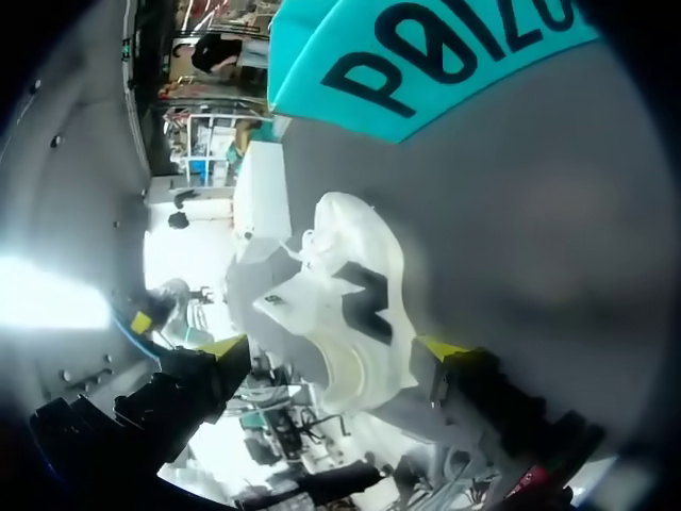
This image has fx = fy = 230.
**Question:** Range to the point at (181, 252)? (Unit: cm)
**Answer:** 409 centimeters

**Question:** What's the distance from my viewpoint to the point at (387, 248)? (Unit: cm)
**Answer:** 26 centimeters

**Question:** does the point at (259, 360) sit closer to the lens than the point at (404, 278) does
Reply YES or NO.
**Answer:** NO

